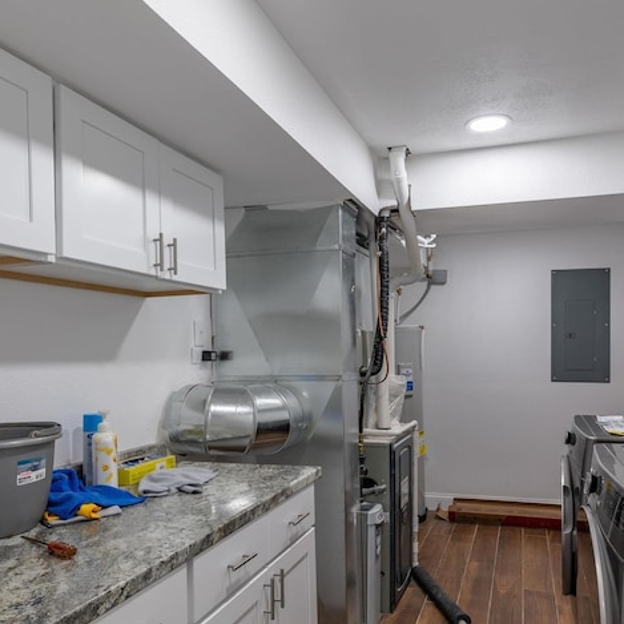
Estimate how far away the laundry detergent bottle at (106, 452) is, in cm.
176.3
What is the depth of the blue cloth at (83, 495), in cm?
159.2
